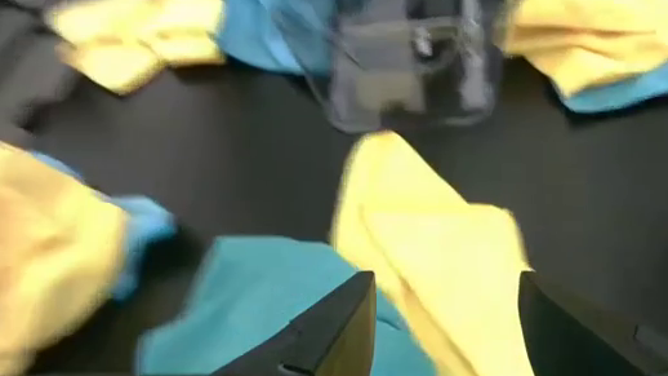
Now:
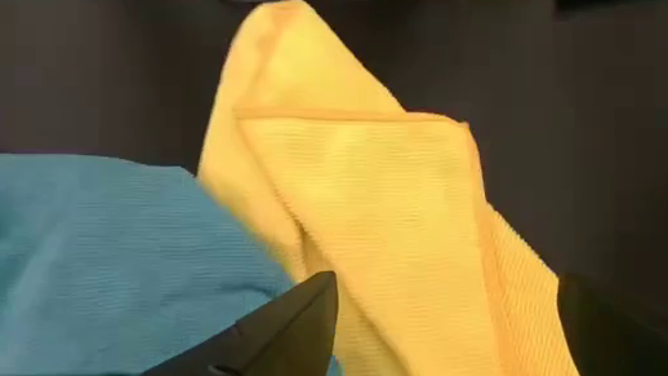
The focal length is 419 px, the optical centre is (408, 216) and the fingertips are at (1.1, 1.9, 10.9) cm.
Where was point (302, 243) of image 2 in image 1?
[406, 293]
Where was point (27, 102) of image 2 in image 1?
[219, 203]
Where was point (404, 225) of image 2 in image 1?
[472, 279]
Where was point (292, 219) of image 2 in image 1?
[399, 278]
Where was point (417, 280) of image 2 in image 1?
[481, 315]
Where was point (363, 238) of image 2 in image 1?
[445, 289]
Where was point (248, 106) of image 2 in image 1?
[366, 204]
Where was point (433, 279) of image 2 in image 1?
[492, 315]
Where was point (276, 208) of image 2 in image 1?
[389, 271]
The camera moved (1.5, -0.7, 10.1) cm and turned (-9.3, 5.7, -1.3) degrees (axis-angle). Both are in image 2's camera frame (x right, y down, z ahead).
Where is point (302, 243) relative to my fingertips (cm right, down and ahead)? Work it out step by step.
Same point in image 1: (406, 293)
Lens distortion: small
Without the rotation = (406, 293) rotated by (9.3, -5.7, 1.3) degrees = (363, 224)
Disparity in x = 363 - 302 = 61 px
Pixels from centre = 363 - 408 = -45 px
Depth = (focal length * move right - pixels from centre * move ahead) / disparity = (419 * 1.5 - (-45) * 10.1) / 61 = (628.5 - (-454.5)) / 61 = 1083 / 61 = 17.8 cm
Right of the camera = (x - centre x) * depth / focal length = (302 - 408) * 17.8 / 419 = -4.5 cm
Down from the camera = (y - centre y) * depth / focal length = (243 - 216) * 17.8 / 419 = 1.1 cm
Offset = (right, down, depth) - fingertips = (-4.5, 1.1, 17.8) - (1.1, 1.9, 10.9) = (-5.6, -0.8, 6.9) cm
Between the fingers? no
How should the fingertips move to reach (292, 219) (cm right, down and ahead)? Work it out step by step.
Same point in image 1: (399, 278)
Lens distortion: small
Without the rotation = (399, 278) rotated by (9.3, -5.7, 1.3) degrees = (357, 209)
Disparity in x = 357 - 292 = 65 px
Pixels from centre = 357 - 408 = -51 px
Depth = (focal length * move right - pixels from centre * move ahead) / disparity = (419 * 1.5 - (-51) * 10.1) / 65 = (628.5 - (-515.1)) / 65 = 1143.6 / 65 = 17.6 cm
Right of the camera = (x - centre x) * depth / focal length = (292 - 408) * 17.6 / 419 = -4.9 cm
Down from the camera = (y - centre y) * depth / focal length = (219 - 216) * 17.6 / 419 = 0.1 cm
Offset = (right, down, depth) - fingertips = (-4.9, 0.1, 17.6) - (1.1, 1.9, 10.9) = (-6.0, -1.8, 6.7) cm
Between the fingers? no
